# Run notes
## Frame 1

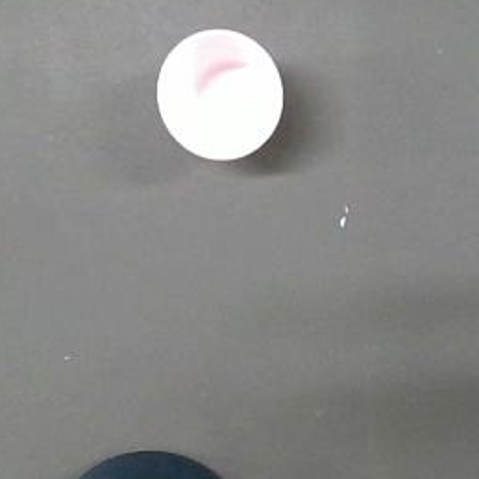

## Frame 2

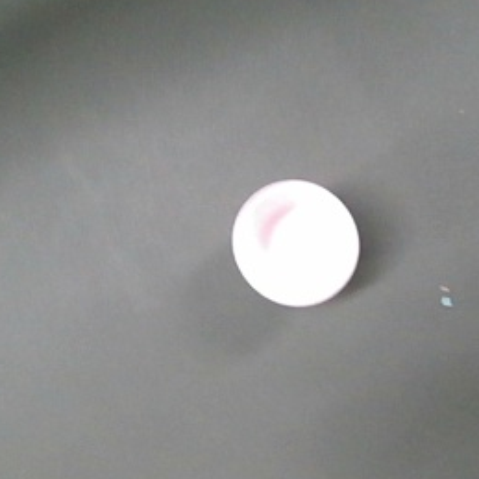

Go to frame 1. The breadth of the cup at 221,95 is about 8.0 cm.
